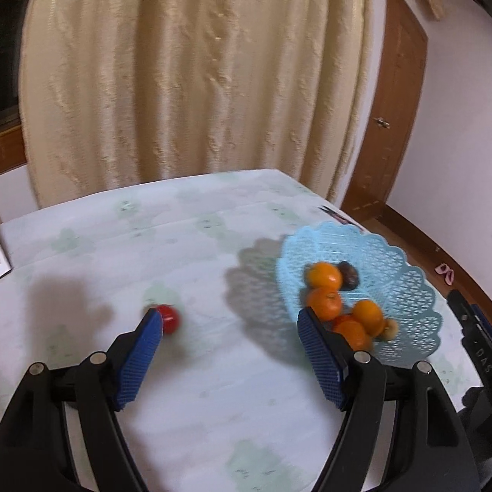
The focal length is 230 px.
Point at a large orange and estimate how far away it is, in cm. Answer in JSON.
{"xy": [368, 313], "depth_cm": 20.5}
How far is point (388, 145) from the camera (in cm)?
139.7
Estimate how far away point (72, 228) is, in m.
0.307
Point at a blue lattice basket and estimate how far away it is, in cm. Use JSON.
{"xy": [395, 284], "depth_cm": 25.5}
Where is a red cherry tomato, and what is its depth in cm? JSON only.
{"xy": [170, 316], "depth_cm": 20.1}
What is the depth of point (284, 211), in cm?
40.6
